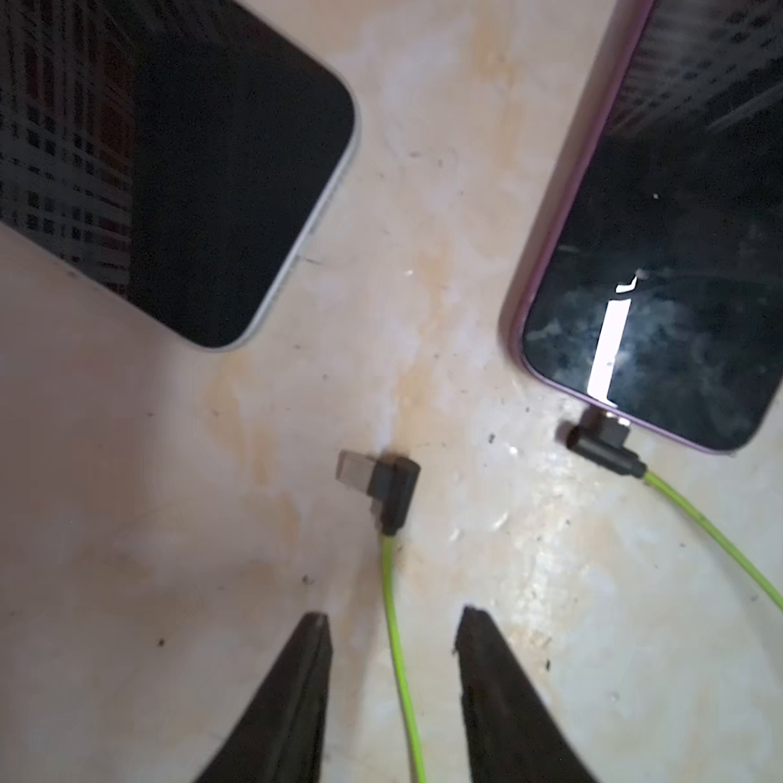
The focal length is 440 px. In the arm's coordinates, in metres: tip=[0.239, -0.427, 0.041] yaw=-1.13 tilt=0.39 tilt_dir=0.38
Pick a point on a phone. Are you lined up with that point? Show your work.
Phone: at (744, 134)
Where the gripper would land: (389, 568)
Error right in the image ≈ 0.090 m
Error up in the image ≈ 0.108 m
Image right, in the arm's axes = (cos(yaw), sin(yaw)) = (cos(-1.13), sin(-1.13)) = (0.427, -0.904)
Image up, in the arm's axes = (-sin(yaw), cos(yaw)) = (0.904, 0.427)
Move = error right · image right + error up · image up = 0.090 · (0.427, -0.904) + 0.108 · (0.904, 0.427) = (0.136, -0.035) m
New position = tip + move = (0.239, -0.427) + (0.136, -0.035) = (0.375, -0.462) m
Distance to move = √(0.136² + (-0.035)²) = 0.140 m
Lined up (within 0.02 m)? 0.140 ≥ 0.02, so no
